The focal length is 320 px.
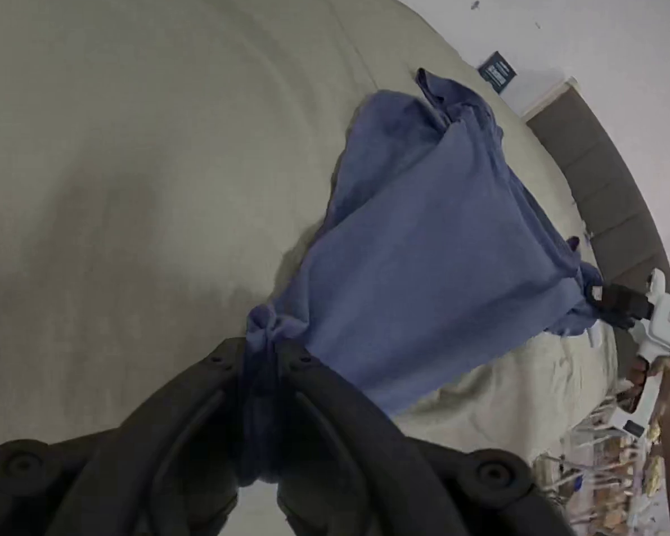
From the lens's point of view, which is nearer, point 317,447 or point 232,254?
point 317,447

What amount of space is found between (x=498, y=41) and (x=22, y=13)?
4.703 feet

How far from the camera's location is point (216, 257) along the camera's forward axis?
12.6 cm

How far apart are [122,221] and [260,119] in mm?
97

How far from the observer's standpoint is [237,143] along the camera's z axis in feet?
0.478

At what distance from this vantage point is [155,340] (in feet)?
0.334

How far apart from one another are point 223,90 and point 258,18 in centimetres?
10.0

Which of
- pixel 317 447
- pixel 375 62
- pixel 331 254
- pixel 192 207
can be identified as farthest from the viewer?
pixel 375 62

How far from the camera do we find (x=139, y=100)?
0.112m

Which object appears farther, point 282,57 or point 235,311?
point 282,57

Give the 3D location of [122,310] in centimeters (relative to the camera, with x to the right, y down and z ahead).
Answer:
(-7.3, 1.8, 9.5)

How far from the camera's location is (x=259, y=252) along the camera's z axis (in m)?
0.141

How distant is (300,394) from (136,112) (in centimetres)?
13.2

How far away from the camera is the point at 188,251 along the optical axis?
11.8 centimetres

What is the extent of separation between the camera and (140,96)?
112mm

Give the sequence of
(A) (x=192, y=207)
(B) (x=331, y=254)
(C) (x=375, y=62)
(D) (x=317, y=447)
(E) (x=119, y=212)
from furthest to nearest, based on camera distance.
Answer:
(C) (x=375, y=62) → (B) (x=331, y=254) → (A) (x=192, y=207) → (E) (x=119, y=212) → (D) (x=317, y=447)

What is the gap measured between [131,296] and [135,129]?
0.240 feet

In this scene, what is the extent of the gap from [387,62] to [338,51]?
10.3 cm

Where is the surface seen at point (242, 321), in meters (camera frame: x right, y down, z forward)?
(-0.037, 0.023, 0.128)

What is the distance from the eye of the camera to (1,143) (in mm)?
67

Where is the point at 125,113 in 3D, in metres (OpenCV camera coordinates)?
(-0.090, -0.066, 0.106)

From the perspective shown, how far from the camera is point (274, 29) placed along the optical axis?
19.5cm

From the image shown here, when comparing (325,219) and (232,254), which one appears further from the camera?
(325,219)
